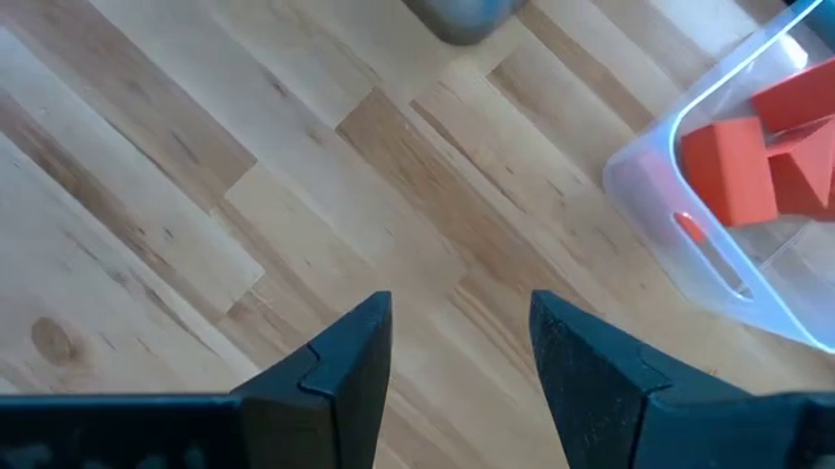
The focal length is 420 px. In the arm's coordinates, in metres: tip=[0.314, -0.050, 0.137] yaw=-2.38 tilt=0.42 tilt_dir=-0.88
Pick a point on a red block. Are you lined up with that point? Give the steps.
Red block: at (796, 103)
Spot straight below the gripper: (434, 281)
Error right in the image ~ 0.217 m
Error up in the image ~ 0.108 m
Image right, in the arm's axes = (cos(yaw), sin(yaw)) = (cos(-2.38), sin(-2.38)) = (-0.724, -0.690)
Image up, in the arm's axes = (-sin(yaw), cos(yaw)) = (0.690, -0.724)
Move = error right * image right + error up * image up = 0.217 * (-0.724, -0.690) + 0.108 * (0.690, -0.724) = (-0.083, -0.228) m
Target = tip + move = (0.314, -0.050) + (-0.083, -0.228) = (0.231, -0.278) m
Distance to move = sqrt((-0.083)**2 + (-0.228)**2) = 0.243 m
Lined up (within 0.02 m)? 0.243 >= 0.02, so no
